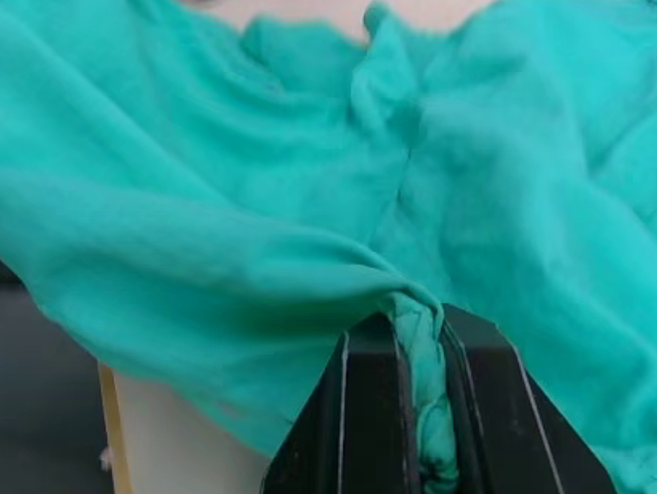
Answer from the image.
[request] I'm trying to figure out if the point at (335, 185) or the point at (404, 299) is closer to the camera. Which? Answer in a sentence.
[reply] The point at (404, 299) is nearer the lens.
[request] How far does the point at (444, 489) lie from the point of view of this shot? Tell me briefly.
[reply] Approximately 6.5 centimetres.
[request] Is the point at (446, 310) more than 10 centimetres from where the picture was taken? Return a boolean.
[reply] false
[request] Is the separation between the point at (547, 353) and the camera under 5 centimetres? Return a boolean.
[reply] false
